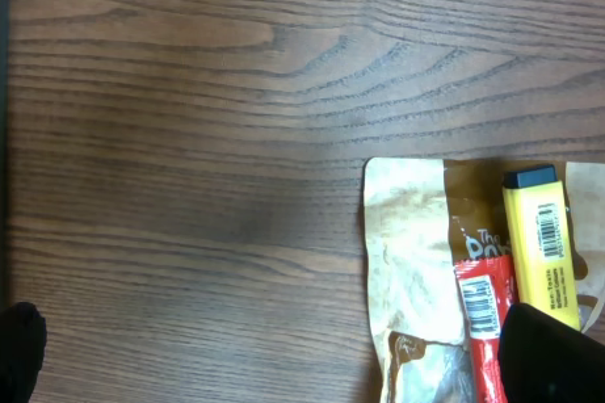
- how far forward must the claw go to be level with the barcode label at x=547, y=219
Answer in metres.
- about 0.103m
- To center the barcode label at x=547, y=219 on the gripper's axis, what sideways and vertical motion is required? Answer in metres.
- 0.137m to the right, 0.036m down
